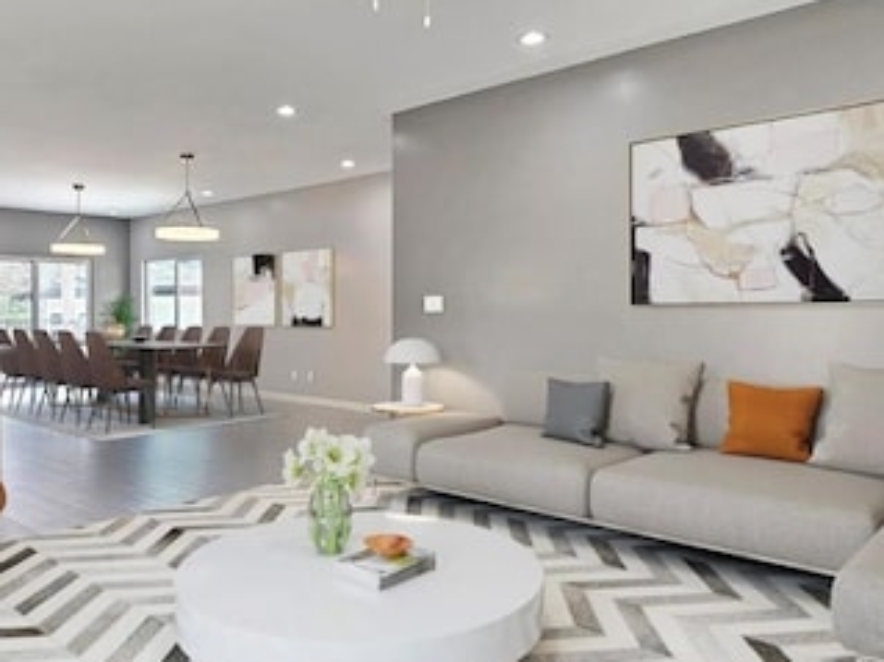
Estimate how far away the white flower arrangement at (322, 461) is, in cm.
260.0
